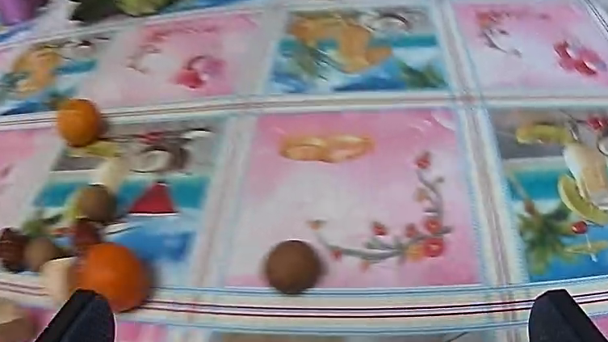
The brown round fruit at x=294, y=267 is fixed in place; which horizontal direction should the orange at x=110, y=271 be shifted to reach it? Answer in JSON.
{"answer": "right"}
The gripper's maximum opening is 1 centimeter. Is the brown round fruit at x=294, y=267 too wide to go between the fingers? Answer in JSON.
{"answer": true}
